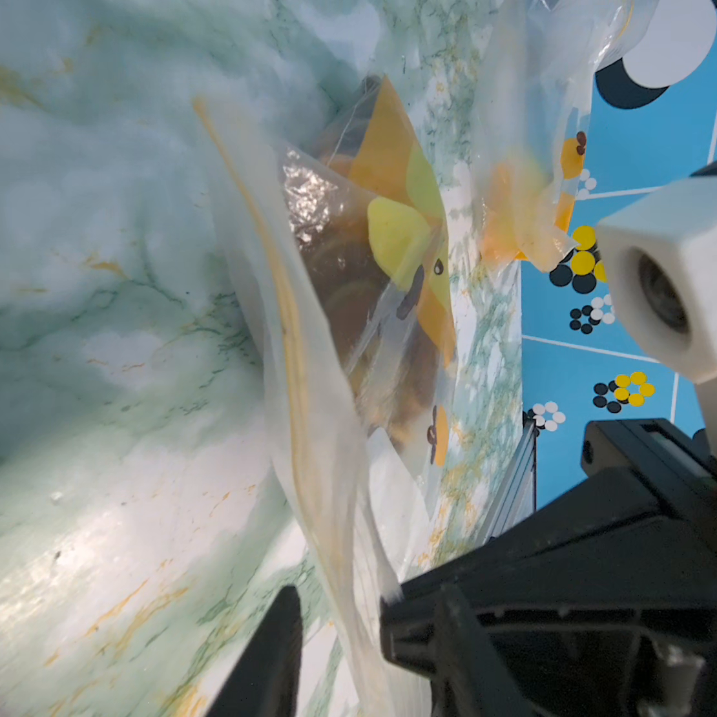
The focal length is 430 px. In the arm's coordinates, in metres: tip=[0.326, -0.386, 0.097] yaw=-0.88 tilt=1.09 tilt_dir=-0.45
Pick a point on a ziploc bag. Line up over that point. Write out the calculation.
Ziploc bag: at (553, 39)
Going straight down, the gripper lands at: (144, 527)
Offset right in the picture ≈ 0.278 m
Offset up in the picture ≈ 0.247 m
Picture right, in the arm's axes = (cos(yaw), sin(yaw)) = (cos(-0.88), sin(-0.88)) = (0.637, -0.771)
Picture up, in the arm's axes = (-sin(yaw), cos(yaw)) = (0.771, 0.637)
Move = offset right × picture right + offset up × picture up = 0.278 × (0.637, -0.771) + 0.247 × (0.771, 0.637) = (0.368, -0.057) m
Goal = tip + move = (0.326, -0.386) + (0.368, -0.057) = (0.694, -0.443) m
Length of the move = √(0.368² + (-0.057)²) = 0.372 m
Lined up before the move (within 0.02 m)? 0.372 ≥ 0.02, so no
